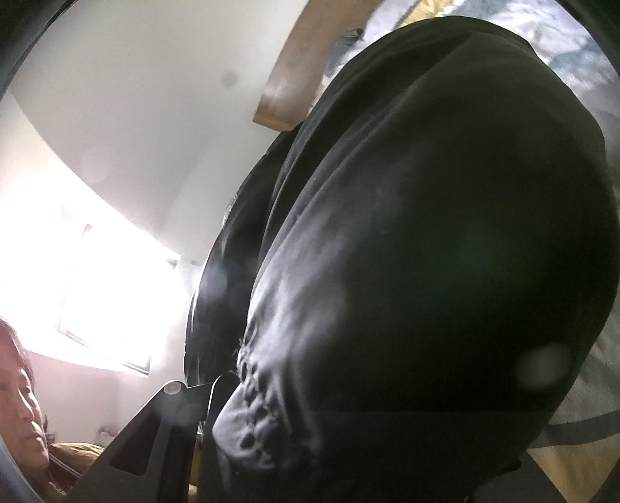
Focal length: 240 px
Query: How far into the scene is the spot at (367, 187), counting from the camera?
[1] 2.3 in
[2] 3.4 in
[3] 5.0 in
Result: 2
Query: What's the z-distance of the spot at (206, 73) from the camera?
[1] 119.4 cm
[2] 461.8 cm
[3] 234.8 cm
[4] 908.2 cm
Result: 1
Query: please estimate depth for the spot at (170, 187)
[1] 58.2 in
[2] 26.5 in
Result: 1
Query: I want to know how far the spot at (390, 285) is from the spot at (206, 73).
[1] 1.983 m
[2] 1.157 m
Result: 1
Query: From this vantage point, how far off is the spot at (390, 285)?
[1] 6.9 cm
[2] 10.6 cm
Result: 1
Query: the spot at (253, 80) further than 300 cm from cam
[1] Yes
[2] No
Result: 2
